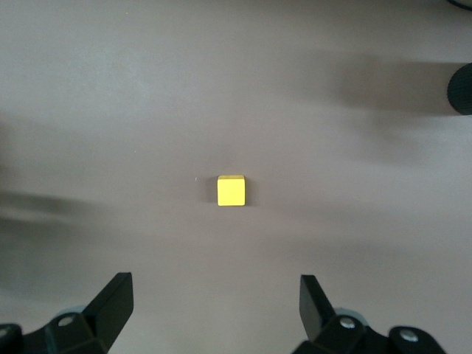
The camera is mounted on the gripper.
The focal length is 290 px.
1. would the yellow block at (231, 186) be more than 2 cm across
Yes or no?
Yes.
